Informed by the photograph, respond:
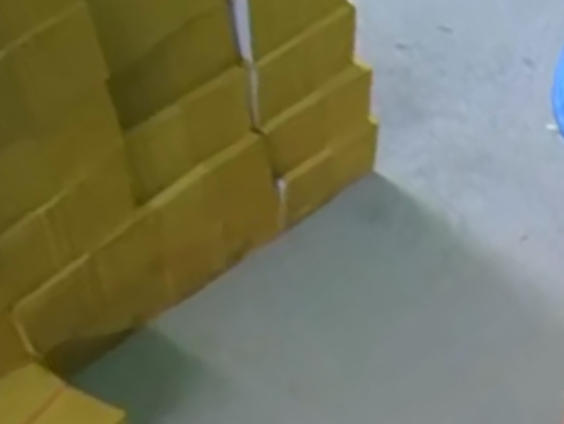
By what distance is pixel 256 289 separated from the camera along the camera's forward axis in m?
1.574

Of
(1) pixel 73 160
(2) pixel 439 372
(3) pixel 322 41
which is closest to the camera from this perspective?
(1) pixel 73 160

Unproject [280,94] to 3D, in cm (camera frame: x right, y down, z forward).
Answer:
(-0.1, -18.6, 157.1)

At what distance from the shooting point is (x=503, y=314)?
152.8 cm

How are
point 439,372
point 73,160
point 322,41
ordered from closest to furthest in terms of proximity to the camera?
point 73,160, point 439,372, point 322,41

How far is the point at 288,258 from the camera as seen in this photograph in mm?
1626

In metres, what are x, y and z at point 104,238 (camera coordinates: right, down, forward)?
(-0.236, 0.036, 1.371)

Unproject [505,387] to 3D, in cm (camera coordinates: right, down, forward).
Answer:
(32.6, 25.7, 140.4)

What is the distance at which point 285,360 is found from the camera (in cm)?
146.5

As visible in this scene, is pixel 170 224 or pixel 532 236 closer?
pixel 170 224

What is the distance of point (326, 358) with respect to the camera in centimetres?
147.2

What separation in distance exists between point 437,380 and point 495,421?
0.105 metres

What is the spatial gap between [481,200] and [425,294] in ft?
0.983

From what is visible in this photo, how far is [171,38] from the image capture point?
1.301 metres

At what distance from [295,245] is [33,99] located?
618 millimetres

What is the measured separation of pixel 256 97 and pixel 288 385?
1.452 feet

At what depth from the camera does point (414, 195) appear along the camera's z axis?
176.9cm

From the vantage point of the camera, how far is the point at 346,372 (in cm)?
144.8

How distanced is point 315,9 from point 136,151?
377mm

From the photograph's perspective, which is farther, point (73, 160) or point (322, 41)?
point (322, 41)

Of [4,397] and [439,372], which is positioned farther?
[439,372]

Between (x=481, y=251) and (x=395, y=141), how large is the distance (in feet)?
1.018

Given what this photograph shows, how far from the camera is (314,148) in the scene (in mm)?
1617
